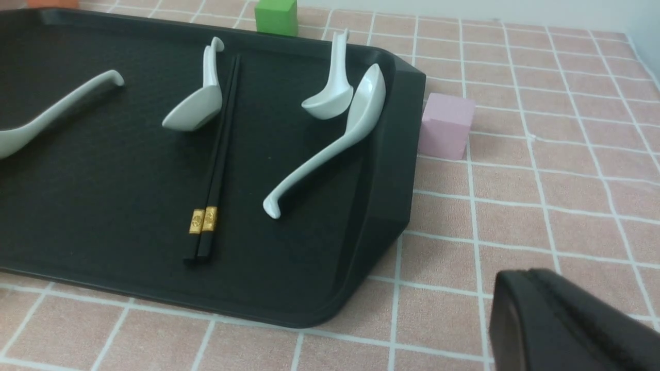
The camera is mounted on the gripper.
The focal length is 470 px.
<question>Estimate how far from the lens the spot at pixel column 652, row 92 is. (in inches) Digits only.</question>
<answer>17.4</answer>
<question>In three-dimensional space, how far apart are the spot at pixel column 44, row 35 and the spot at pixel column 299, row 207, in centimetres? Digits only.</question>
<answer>35.4</answer>
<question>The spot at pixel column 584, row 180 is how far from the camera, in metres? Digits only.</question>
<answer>0.350</answer>
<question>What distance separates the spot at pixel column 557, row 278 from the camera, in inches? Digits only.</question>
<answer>4.3</answer>
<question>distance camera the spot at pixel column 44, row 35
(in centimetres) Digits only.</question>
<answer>47.5</answer>
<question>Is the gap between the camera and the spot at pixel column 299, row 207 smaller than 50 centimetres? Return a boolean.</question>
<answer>true</answer>
